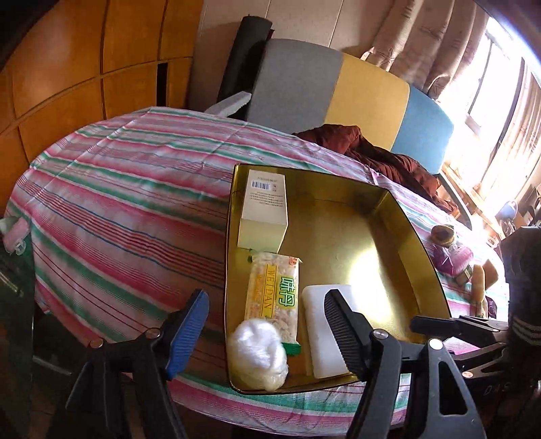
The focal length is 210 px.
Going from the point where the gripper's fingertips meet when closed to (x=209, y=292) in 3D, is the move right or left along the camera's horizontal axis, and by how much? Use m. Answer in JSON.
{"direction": "left", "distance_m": 0.059}

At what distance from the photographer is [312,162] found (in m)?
0.42

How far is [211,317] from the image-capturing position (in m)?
0.19

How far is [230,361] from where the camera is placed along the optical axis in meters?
0.12

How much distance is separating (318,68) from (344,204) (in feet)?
2.70

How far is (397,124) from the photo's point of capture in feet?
2.54

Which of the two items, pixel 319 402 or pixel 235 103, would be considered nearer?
pixel 319 402

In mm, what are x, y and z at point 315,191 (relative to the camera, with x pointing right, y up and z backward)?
(82, 73, -327)

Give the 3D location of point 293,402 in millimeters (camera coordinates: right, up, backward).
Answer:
(26, -157, -148)

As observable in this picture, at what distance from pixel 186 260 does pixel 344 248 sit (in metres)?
0.21

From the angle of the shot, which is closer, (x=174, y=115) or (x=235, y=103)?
(x=174, y=115)

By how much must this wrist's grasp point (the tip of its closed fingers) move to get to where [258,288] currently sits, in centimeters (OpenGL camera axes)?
(-0.6, -1.5, -6.4)

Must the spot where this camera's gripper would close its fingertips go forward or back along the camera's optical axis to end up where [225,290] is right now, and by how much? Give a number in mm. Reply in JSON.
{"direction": "forward", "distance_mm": 26}

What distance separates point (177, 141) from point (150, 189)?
17.0 centimetres

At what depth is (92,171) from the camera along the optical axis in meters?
0.29

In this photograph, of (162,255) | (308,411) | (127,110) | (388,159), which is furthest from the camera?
(127,110)

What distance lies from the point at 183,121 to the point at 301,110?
619 millimetres

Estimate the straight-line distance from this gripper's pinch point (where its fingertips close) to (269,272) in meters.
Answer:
0.08

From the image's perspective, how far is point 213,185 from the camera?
316 millimetres

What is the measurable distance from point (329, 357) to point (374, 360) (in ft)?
0.38

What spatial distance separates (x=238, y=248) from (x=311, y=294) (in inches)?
4.03

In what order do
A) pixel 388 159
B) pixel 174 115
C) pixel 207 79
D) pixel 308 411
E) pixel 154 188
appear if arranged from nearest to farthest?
pixel 308 411 → pixel 154 188 → pixel 174 115 → pixel 388 159 → pixel 207 79

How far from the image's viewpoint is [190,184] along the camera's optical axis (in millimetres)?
309

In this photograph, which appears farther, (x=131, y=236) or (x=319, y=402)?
(x=131, y=236)

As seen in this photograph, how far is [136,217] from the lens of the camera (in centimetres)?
24.8

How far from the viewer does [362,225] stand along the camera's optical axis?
1.056 ft

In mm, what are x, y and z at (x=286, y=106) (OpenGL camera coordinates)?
(98, 623, -857)
